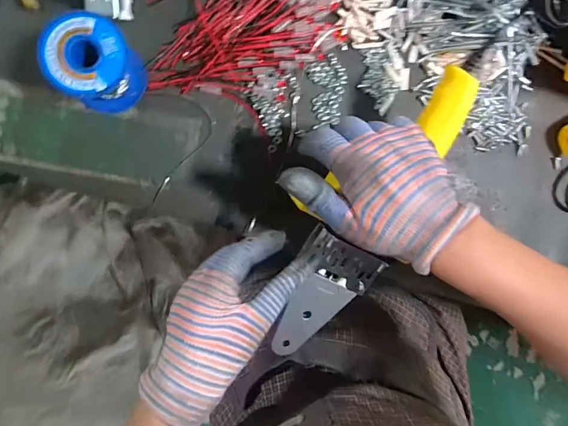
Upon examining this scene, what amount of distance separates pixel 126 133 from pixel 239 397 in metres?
0.312

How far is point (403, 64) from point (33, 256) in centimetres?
105.8

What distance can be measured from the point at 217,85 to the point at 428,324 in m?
0.428

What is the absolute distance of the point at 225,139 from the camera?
34.9 centimetres

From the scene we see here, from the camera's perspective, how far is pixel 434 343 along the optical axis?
0.533m

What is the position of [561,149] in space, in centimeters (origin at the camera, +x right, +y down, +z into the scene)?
(29.2, -6.7, 40.0)

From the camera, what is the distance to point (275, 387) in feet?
1.367

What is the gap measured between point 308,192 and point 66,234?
3.252 ft

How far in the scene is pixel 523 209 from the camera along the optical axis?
404 mm

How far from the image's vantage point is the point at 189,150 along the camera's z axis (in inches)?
13.70

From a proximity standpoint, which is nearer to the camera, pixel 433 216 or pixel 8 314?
pixel 433 216

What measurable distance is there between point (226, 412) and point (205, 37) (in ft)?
1.342

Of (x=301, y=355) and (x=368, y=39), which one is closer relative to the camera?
(x=368, y=39)

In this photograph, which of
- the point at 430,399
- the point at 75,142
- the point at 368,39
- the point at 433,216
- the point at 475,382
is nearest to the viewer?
the point at 433,216

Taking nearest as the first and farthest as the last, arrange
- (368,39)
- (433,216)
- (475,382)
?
1. (433,216)
2. (368,39)
3. (475,382)

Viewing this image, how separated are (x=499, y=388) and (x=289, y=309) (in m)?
1.390

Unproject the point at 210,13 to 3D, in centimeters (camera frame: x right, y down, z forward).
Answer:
(-6.7, -18.3, 33.7)

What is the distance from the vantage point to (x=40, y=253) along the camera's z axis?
3.336 ft

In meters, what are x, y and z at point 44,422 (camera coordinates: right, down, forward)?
(-0.665, 0.579, 1.055)

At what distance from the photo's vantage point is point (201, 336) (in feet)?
0.854

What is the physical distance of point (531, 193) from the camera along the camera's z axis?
405mm

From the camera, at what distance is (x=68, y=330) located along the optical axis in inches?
42.01

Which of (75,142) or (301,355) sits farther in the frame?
(301,355)
